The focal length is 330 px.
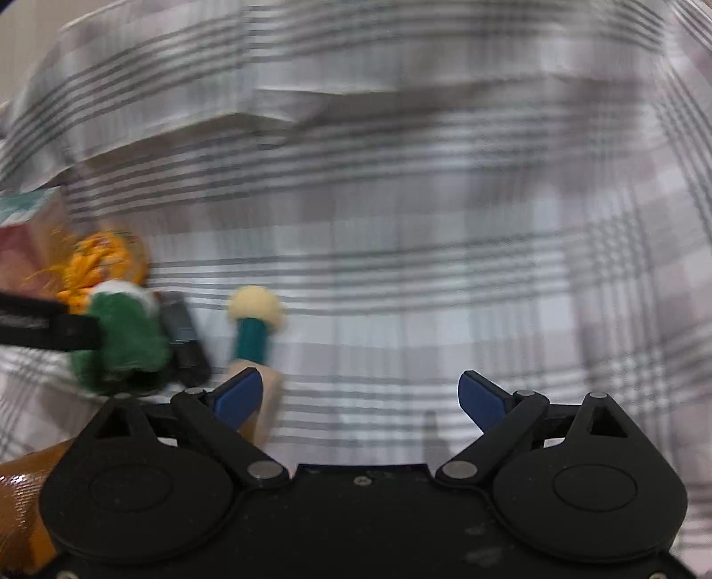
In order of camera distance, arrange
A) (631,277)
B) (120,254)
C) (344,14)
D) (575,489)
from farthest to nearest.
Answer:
(120,254) → (631,277) → (344,14) → (575,489)

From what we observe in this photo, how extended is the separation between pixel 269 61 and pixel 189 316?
0.172 m

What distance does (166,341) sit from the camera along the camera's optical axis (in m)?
0.174

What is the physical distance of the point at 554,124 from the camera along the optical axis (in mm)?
155

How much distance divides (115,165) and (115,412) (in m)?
0.209

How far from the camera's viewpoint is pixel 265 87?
15.7 cm

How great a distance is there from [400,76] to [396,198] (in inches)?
2.92

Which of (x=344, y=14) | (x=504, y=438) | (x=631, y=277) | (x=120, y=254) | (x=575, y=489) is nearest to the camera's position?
(x=575, y=489)

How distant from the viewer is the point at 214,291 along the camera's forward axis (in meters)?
0.232

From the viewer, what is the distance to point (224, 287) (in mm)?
233

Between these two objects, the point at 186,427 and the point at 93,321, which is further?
the point at 93,321

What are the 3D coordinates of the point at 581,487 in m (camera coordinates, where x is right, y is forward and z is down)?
(0.040, 0.044, 0.035)

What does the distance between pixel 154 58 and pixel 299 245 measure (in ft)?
0.560

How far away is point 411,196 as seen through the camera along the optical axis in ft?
0.632

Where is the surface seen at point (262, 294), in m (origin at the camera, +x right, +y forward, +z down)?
(-0.065, 0.204, -0.001)

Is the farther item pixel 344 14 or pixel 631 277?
pixel 631 277

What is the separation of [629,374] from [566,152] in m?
0.143

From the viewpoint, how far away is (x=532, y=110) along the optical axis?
6.05 inches

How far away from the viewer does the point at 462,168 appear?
17.9 cm

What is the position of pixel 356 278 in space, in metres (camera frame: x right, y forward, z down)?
(-0.006, 0.221, -0.012)

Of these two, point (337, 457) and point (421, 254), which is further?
point (421, 254)

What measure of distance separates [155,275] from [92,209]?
0.087m

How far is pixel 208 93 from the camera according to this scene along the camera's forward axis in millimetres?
157
